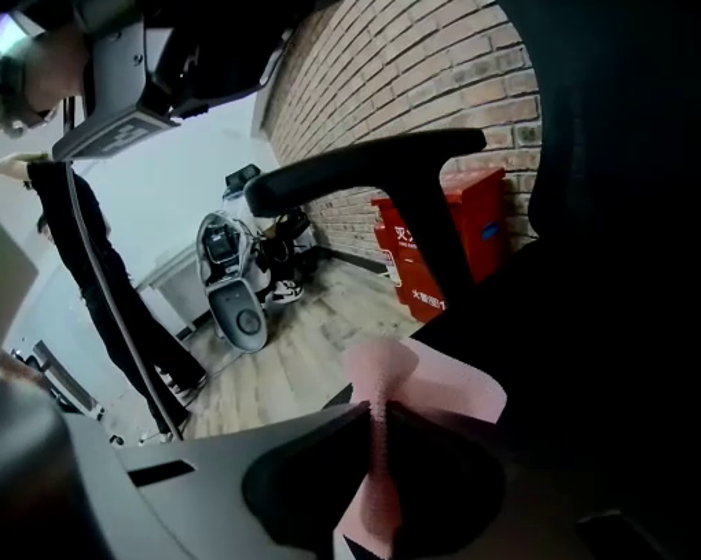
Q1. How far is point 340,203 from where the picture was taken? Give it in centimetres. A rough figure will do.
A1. Approx. 133 centimetres

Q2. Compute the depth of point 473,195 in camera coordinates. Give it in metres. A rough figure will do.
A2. Approx. 0.36 metres

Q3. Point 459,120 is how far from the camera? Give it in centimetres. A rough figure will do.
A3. Approx. 43 centimetres

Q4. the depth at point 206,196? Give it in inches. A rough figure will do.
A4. Approx. 75 inches

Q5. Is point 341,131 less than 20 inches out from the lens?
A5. No

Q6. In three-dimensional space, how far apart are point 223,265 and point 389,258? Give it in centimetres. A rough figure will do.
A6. Approx. 114 centimetres

